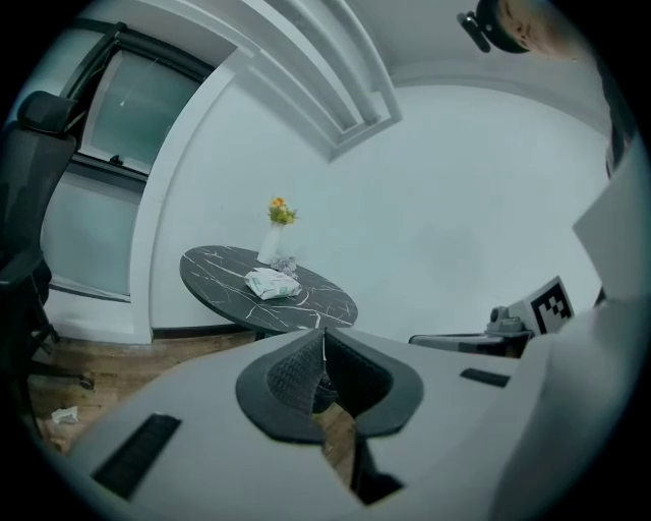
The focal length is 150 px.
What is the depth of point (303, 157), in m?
1.013
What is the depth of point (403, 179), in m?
0.812
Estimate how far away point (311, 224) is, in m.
1.203
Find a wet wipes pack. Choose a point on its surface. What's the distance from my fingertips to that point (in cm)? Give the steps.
Where the fingertips would meet: at (335, 327), depth ≈ 11.0 cm
Wet wipes pack: at (272, 285), depth ≈ 45.3 cm
Ahead = object depth − fingertip depth = 45.3 − 11.0 = 34.3 cm
Right of the fingertips ≈ -17.0 cm
Down from the fingertips ≈ 3.4 cm
Distance = √(ahead² + right² + down²) = √(34.3² + (-17.0)² + 3.4²) = 38.4 cm
